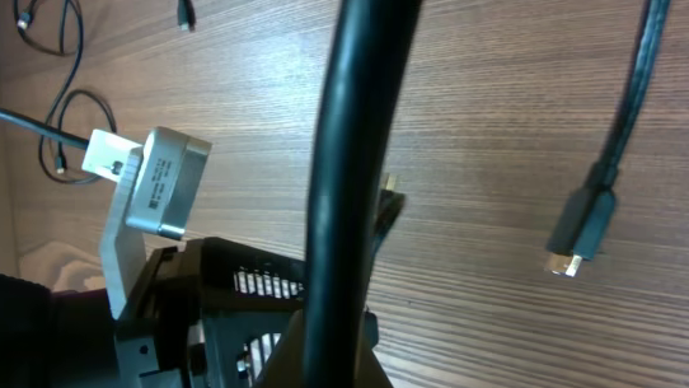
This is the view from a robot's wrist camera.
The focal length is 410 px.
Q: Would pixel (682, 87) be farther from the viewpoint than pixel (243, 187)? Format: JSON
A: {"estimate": false}
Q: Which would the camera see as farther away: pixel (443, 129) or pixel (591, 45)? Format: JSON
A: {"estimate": "pixel (443, 129)"}
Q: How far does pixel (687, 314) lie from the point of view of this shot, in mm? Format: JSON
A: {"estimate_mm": 307}
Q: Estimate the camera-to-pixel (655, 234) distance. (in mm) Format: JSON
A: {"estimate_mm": 307}
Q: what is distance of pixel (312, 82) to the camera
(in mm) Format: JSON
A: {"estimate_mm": 412}
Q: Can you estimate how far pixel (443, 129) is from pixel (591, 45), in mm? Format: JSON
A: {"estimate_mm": 123}
